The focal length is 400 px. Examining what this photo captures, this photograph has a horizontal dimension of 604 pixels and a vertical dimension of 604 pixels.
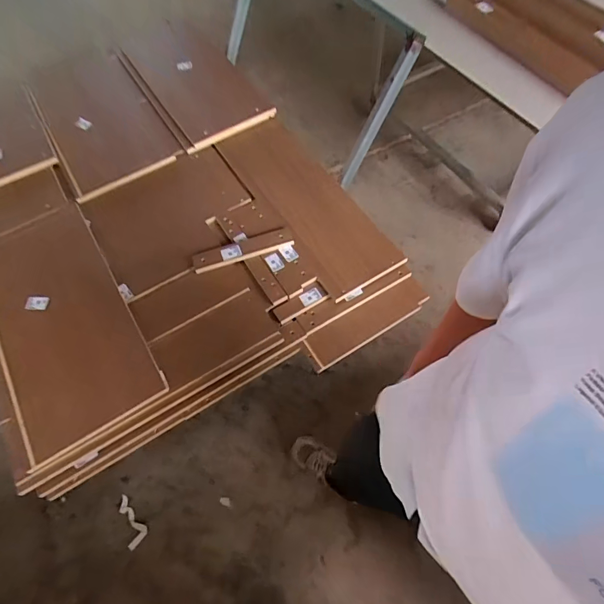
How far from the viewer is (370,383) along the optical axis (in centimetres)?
158.8

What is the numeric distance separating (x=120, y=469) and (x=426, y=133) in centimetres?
197.3

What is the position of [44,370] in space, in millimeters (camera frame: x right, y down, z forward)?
(-748, 198, 1172)

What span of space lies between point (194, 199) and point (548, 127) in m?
1.230

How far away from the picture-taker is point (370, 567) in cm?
124.2

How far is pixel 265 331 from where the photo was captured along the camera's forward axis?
46.05 inches

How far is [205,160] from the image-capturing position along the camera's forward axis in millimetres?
1429

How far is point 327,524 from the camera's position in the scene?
1295 millimetres

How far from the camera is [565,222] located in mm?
212

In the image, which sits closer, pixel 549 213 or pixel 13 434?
pixel 549 213

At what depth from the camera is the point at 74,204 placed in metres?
1.317

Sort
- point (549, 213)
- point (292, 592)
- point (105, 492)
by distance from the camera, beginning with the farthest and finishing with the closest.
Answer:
point (105, 492) → point (292, 592) → point (549, 213)

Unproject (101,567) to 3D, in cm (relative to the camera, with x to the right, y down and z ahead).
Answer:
(-62.7, 83.1, 126.5)

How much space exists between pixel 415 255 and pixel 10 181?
5.408 feet

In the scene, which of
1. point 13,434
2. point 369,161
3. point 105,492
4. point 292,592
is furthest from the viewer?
point 369,161

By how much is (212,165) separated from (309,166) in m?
0.346

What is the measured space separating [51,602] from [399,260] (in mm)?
1497

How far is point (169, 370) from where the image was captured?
3.577ft

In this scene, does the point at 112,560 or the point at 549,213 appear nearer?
the point at 549,213

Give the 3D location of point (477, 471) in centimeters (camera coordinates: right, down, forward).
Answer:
(12.7, 12.3, 29.2)

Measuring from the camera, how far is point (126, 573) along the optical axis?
4.138 feet

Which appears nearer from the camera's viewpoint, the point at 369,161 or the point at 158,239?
the point at 158,239

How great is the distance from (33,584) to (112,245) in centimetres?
109.4
